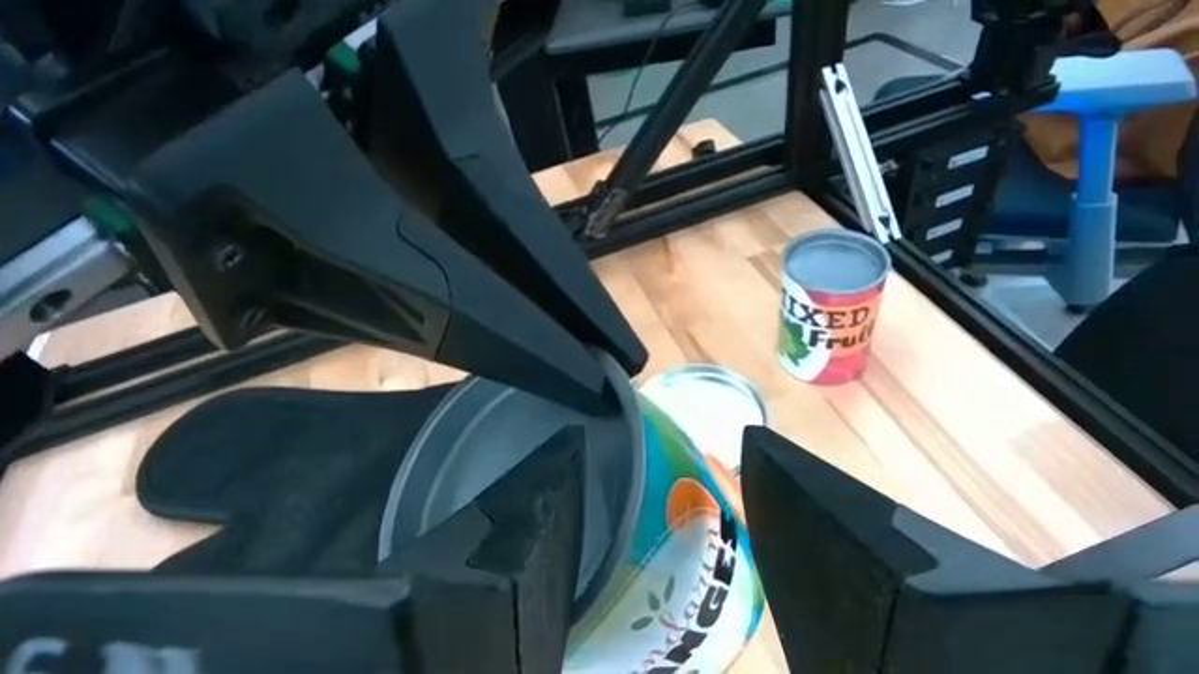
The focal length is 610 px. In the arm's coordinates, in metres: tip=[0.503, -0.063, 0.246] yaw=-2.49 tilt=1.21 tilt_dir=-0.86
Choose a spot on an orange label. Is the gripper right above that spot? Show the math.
Orange label: pixel (656, 515)
Going straight down, the gripper lands at: (660, 449)
Gap right in the image ≈ -0.002 m
Gap up in the image ≈ -0.015 m
Image right, in the arm's axes = (cos(yaw), sin(yaw)) = (cos(-2.49), sin(-2.49)) = (-0.795, -0.606)
Image up, in the arm's axes = (-sin(yaw), cos(yaw)) = (0.606, -0.795)
Move = gap right × image right + gap up × image up = -0.002 × (-0.795, -0.606) + (-0.015) × (0.606, -0.795) = (-0.007, 0.013) m
Target = tip + move = (0.503, -0.063) + (-0.007, 0.013) = (0.496, -0.050) m
Length of the move = √((-0.007)² + 0.013²) = 0.015 m
Lined up (within 0.02 m)? 0.015 < 0.02, so yes
